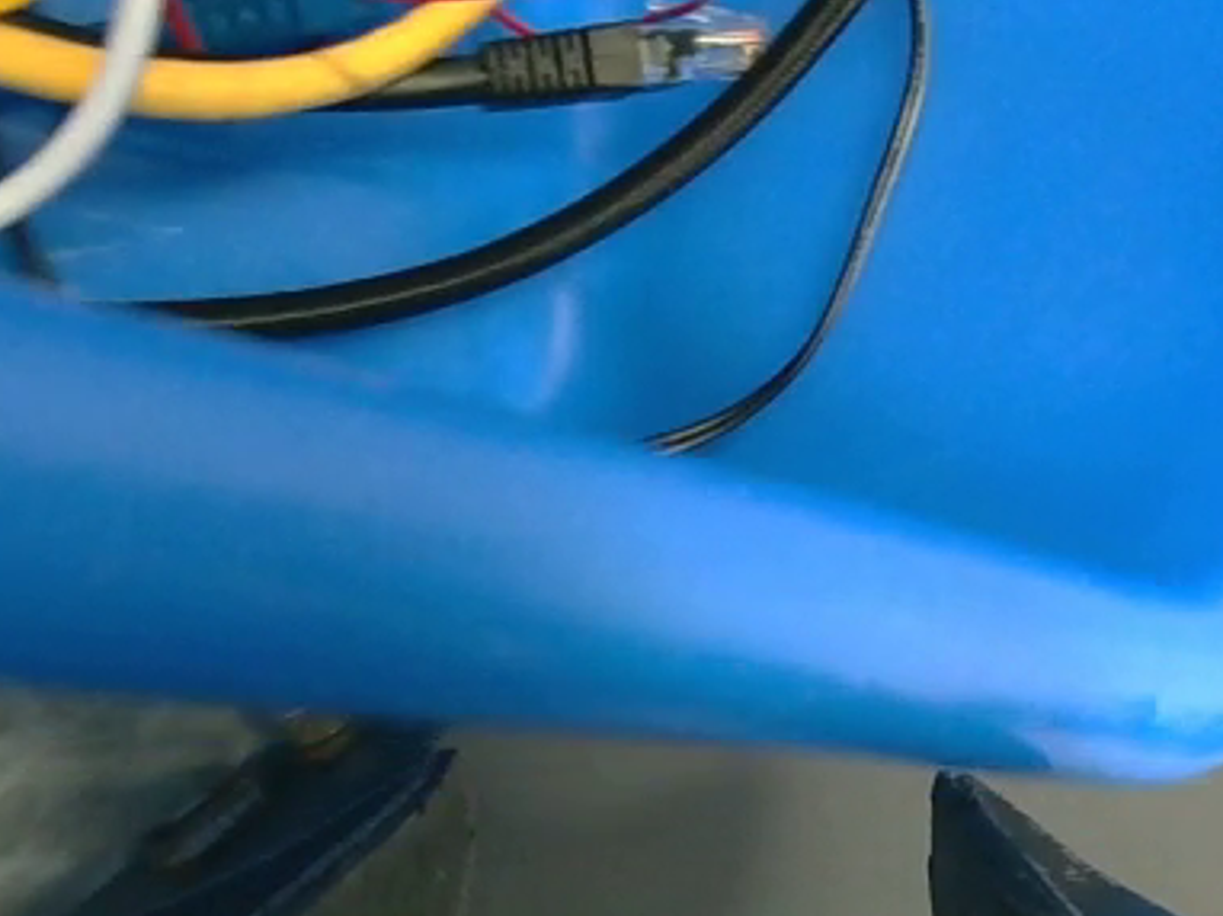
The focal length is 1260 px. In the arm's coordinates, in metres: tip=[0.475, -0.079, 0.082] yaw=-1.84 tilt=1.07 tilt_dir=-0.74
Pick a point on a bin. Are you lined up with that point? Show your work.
Bin: at (683, 558)
Going straight down, the gripper lands at: (596, 781)
Offset right in the image ≈ -0.040 m (as if seen from straight overhead; perspective puts the point's pixel right of the landing spot)
Offset up in the image ≈ 0.023 m
Image right, in the arm's axes = (cos(yaw), sin(yaw)) = (cos(-1.84), sin(-1.84)) = (-0.266, -0.964)
Image up, in the arm's axes = (-sin(yaw), cos(yaw)) = (0.964, -0.266)
Move = offset right · image right + offset up · image up = -0.040 · (-0.266, -0.964) + 0.023 · (0.964, -0.266) = (0.033, 0.032) m
Target = tip + move = (0.475, -0.079) + (0.033, 0.032) = (0.508, -0.047) m
Distance to move = √(0.033² + 0.032²) = 0.046 m
Lined up (within 0.02 m)? 0.046 ≥ 0.02, so no
